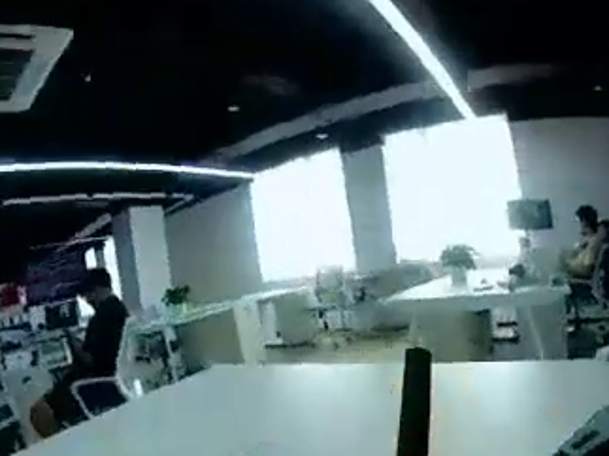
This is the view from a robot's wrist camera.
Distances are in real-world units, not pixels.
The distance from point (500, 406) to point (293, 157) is 4.86 meters.
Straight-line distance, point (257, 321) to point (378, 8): 3.32 meters.
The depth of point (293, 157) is 5.23 meters.
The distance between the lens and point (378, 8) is 2.10 meters.
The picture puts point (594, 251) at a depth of 2.68 meters.
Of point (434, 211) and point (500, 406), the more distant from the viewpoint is point (434, 211).
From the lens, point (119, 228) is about 5.68 meters away.
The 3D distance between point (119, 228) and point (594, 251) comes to 6.02 meters.
